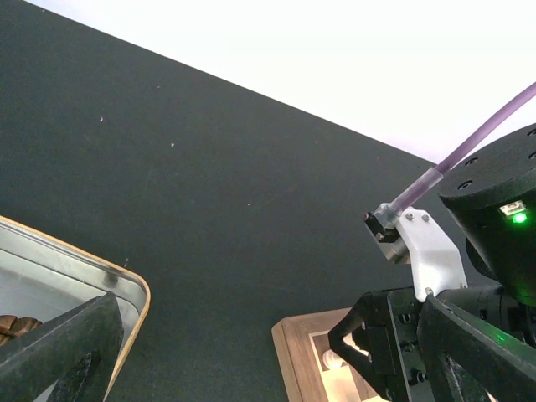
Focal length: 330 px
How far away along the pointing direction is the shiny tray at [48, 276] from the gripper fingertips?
about 5.4 inches
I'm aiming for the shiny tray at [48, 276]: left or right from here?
left
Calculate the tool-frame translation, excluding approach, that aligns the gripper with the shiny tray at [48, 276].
7.1 inches left and 3.8 inches down
